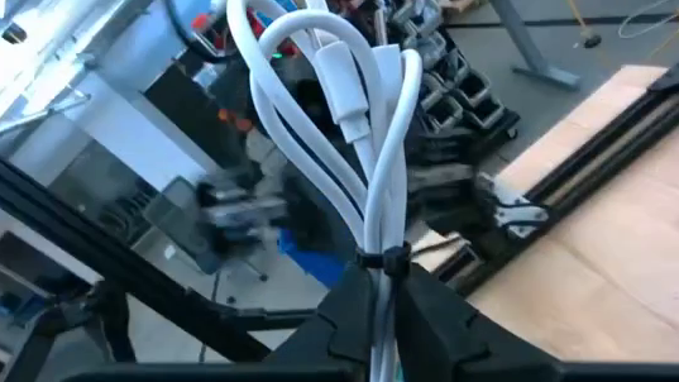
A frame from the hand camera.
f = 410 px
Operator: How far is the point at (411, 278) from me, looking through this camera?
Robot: 0.3 ft.
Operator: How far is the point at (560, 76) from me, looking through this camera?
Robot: 7.8 ft.
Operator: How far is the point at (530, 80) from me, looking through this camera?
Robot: 8.7 ft.
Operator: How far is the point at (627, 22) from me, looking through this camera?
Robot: 7.9 ft.
